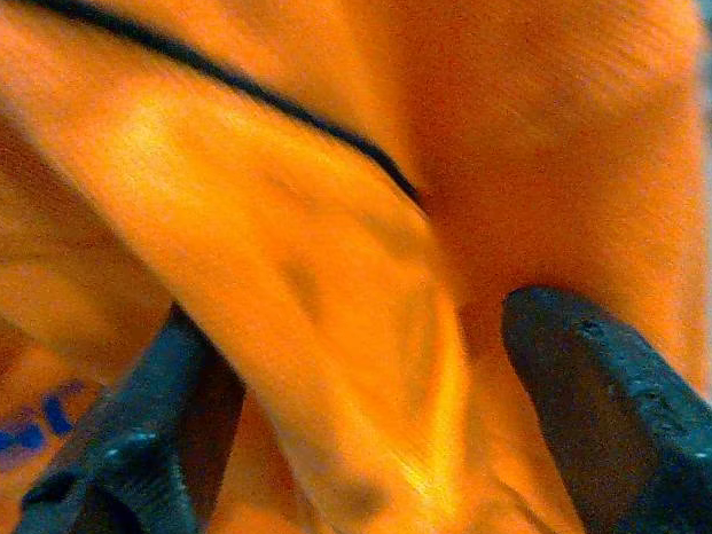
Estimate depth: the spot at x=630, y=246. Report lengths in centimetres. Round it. about 8 centimetres
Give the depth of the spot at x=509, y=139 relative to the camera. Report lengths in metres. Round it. about 0.08 metres
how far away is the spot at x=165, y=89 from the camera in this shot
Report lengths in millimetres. about 62 millimetres
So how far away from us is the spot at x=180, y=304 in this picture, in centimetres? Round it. about 6 centimetres
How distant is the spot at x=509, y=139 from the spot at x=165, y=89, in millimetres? about 57 millimetres
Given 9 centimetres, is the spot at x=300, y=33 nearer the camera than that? yes
